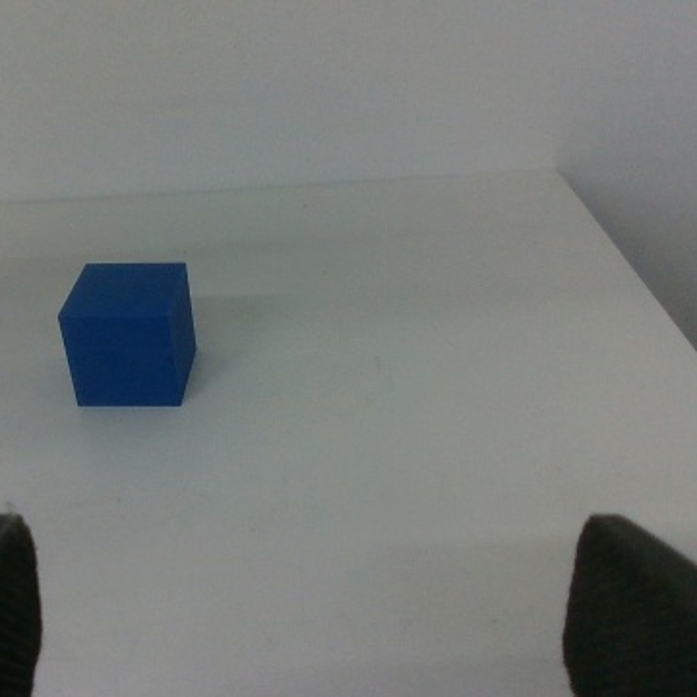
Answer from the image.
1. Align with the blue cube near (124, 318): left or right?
left
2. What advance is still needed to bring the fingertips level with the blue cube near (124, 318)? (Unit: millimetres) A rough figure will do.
about 263 mm
